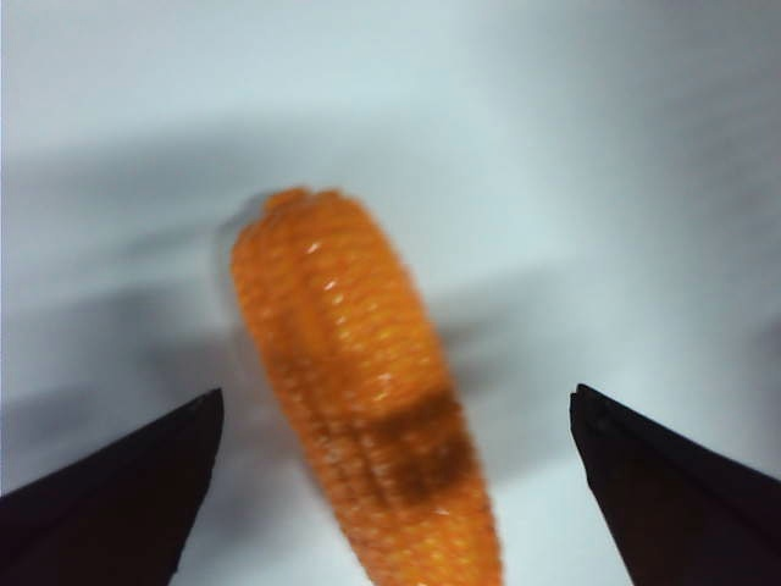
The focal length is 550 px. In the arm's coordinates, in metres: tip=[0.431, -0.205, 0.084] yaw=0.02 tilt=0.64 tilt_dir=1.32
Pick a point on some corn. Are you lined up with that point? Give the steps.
Corn: at (366, 390)
Spot straight below the gripper: (383, 410)
Offset right in the image ≈ -0.005 m
Offset up in the image ≈ 0.005 m
Image right, in the arm's axes = (cos(yaw), sin(yaw)) = (cos(0.02), sin(0.02)) = (1.000, 0.020)
Image up, in the arm's axes = (-sin(yaw), cos(yaw)) = (-0.020, 1.000)
Move = offset right · image right + offset up · image up = -0.005 · (1.000, 0.020) + 0.005 · (-0.020, 1.000) = (-0.005, 0.005) m
Target = tip + move = (0.431, -0.205) + (-0.005, 0.005) = (0.426, -0.200) m
Length of the move = √((-0.005)² + 0.005²) = 0.007 m
Lined up (within 0.02 m)? 0.007 < 0.02, so yes
